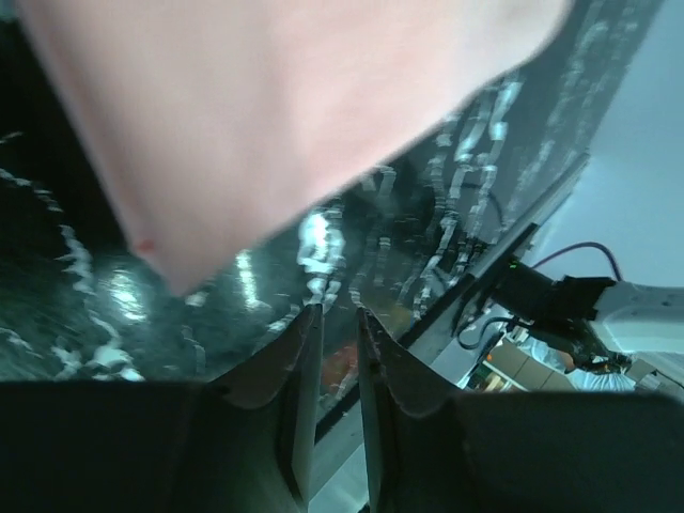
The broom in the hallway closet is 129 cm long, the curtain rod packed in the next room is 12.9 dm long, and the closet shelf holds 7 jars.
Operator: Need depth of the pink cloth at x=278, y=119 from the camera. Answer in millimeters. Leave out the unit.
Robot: 113
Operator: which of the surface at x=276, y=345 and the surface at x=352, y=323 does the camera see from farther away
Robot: surface at x=352, y=323
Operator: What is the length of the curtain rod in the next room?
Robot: The curtain rod is 12.9 dm long.
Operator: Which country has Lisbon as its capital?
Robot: Lisbon is the capital of Portugal.
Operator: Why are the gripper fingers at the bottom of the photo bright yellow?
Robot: They aren't yellow; the gripper fingers are black or very dark.
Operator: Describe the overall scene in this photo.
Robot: A blurry, pale pink item lies on a dark, glossy surface with white marble-like veins, and dark gripper fingers reach in from the bottom edge. On the right, beyond the edge of the surface, there is a black and white robot arm with cables. Some cardboard boxes and clear plastic can be seen in the background at the lower right.
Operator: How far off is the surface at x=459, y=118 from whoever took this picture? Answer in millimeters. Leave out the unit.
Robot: 227
